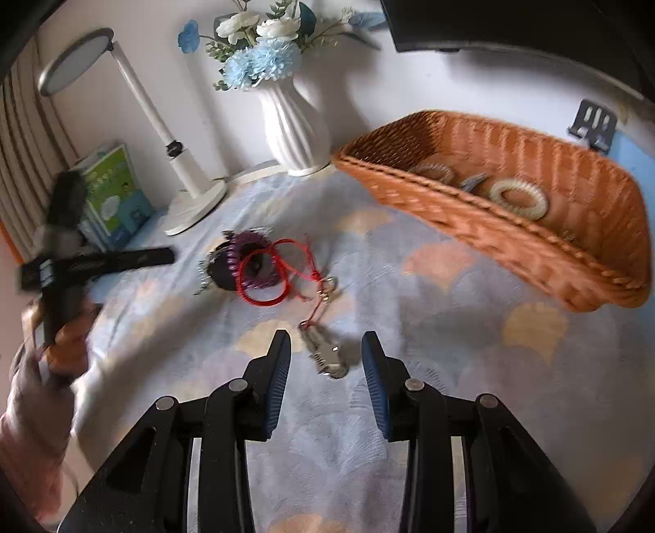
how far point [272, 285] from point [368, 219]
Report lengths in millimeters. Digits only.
114

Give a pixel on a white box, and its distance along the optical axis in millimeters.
Not in frame

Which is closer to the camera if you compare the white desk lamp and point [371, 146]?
point [371, 146]

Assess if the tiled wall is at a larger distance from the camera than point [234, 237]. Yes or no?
Not in this picture

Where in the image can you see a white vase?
[295, 127]

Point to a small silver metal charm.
[326, 355]

